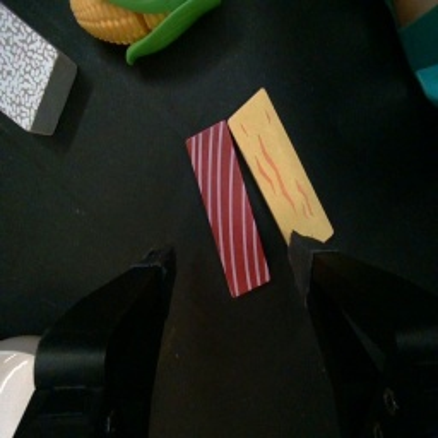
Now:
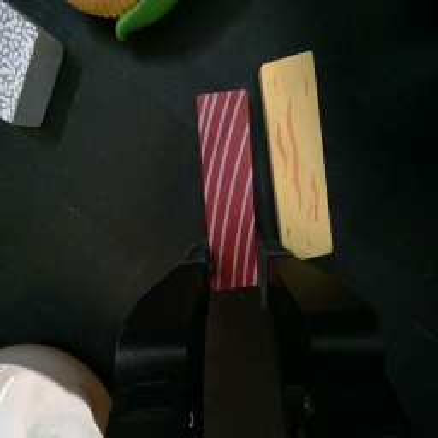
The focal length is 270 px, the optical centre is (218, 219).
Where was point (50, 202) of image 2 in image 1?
[57, 204]
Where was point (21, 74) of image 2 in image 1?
[40, 89]
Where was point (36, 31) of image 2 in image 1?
[56, 53]
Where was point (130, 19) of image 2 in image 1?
[139, 47]
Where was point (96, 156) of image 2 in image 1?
[102, 164]
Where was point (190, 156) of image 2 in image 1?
[187, 167]
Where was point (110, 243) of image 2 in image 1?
[111, 243]
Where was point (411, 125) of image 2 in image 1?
[378, 148]
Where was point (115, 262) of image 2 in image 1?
[115, 261]
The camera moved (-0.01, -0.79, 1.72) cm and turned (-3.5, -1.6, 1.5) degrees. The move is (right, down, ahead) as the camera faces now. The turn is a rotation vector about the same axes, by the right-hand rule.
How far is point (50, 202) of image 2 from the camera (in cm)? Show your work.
Same point in image 1: (57, 204)
Lens distortion: small
With the camera's turn undone = (57, 204) rotated by (3.5, 1.6, -1.5) degrees = (66, 192)
Shift in x = 66 − 50 = 16 px
Pixels from centre = 66 − 218 = -152 px
Depth = (focal length × move right − pixels from centre × move ahead) ÷ shift = (270 × (-0.01) − (-152) × 1.72) ÷ 16 = (-2.7 − (-261.44)) ÷ 16 = 258.74 ÷ 16 = 16.2 cm
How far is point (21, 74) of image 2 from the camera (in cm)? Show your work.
Same point in image 1: (40, 89)
Lens distortion: small, but non-square pixels can throw off triangulation
Depth by eye ≈ 12.5 cm
